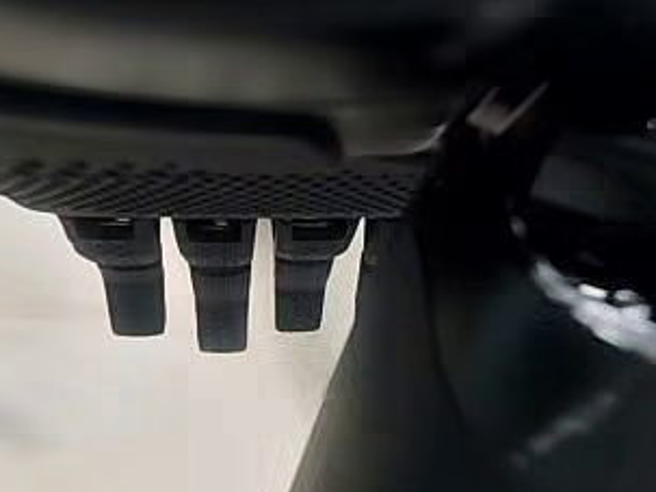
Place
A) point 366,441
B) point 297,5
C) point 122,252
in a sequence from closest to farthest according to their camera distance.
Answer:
point 297,5 → point 366,441 → point 122,252

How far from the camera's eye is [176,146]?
0.065 metres

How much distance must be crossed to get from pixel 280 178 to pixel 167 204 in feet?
0.059

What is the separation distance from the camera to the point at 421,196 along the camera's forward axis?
0.072 m

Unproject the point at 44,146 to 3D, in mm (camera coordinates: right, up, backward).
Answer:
(-28, 10, -64)

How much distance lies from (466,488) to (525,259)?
0.024 m

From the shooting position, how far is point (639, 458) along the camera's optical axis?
61 mm

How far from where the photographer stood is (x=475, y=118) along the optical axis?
0.065m

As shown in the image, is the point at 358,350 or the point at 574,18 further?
the point at 358,350

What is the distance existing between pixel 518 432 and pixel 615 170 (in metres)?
0.027

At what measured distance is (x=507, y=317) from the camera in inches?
2.48

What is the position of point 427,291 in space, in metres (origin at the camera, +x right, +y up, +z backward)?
(0.010, -0.005, -0.069)

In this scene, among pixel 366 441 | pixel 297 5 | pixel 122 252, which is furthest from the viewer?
pixel 122 252

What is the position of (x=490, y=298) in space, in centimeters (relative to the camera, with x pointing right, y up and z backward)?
(1.6, -0.5, -6.4)

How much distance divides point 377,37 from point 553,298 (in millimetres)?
28

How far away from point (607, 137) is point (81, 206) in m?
0.063

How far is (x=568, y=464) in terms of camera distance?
0.062 metres

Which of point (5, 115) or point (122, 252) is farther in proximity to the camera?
point (122, 252)

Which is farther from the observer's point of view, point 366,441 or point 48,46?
point 366,441

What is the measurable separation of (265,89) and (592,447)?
44 millimetres

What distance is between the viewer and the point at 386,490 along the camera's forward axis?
0.237 ft

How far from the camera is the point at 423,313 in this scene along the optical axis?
0.225 ft

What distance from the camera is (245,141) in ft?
0.214
